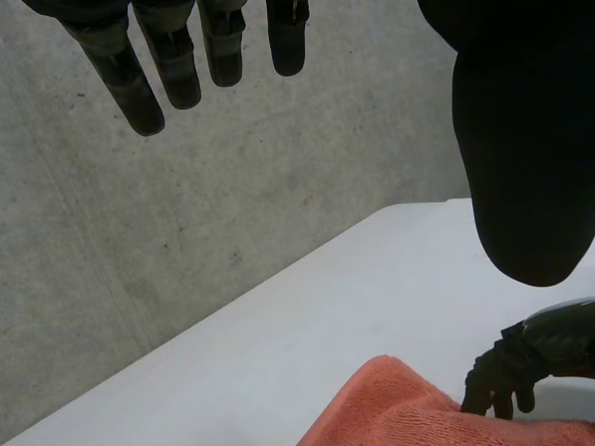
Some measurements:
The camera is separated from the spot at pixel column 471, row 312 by 17.6 in.
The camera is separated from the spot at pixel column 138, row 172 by 25.8 in.
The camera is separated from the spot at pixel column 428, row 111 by 43.7 in.
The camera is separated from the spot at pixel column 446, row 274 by 21.6 in.
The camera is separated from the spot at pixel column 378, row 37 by 38.9 in.
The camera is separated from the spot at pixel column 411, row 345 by 16.9 in.
